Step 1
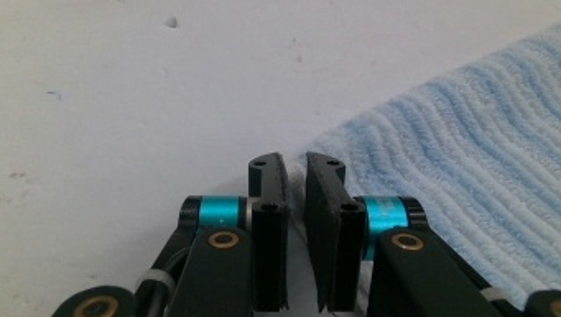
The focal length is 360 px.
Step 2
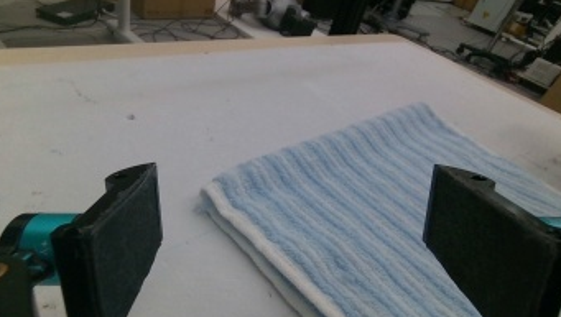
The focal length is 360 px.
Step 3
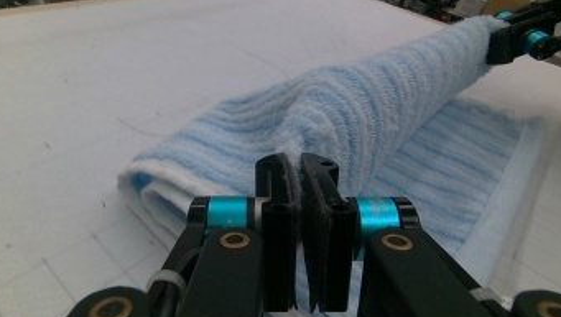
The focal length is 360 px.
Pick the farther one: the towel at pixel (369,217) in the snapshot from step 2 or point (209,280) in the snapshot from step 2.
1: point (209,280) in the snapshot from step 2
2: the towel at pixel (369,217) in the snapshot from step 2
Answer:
2
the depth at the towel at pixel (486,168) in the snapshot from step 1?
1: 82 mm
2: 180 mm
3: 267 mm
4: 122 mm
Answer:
4
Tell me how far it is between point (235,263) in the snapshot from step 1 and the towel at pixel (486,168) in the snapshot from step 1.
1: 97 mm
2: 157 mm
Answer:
1
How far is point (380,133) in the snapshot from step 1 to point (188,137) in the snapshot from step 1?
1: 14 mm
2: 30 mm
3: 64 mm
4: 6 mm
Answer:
3
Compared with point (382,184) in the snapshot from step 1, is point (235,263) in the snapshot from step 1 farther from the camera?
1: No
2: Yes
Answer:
1
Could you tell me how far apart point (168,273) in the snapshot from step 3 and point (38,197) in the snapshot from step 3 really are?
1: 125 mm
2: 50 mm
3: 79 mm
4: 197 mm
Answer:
1
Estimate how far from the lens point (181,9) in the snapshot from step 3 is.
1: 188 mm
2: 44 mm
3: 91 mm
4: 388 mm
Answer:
4
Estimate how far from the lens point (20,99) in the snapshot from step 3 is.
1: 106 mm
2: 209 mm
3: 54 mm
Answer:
2
